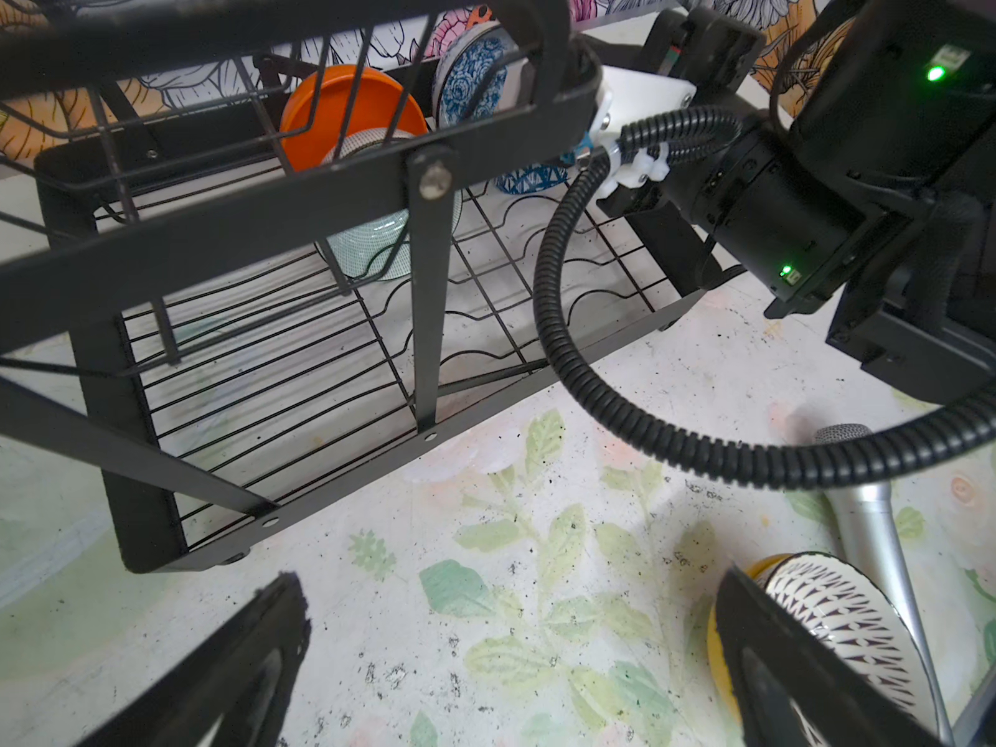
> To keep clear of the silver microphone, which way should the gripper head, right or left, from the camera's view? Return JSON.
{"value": "left"}
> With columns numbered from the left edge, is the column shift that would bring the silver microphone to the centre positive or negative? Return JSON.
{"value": "negative"}
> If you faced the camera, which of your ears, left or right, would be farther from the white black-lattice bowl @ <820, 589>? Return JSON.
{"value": "right"}
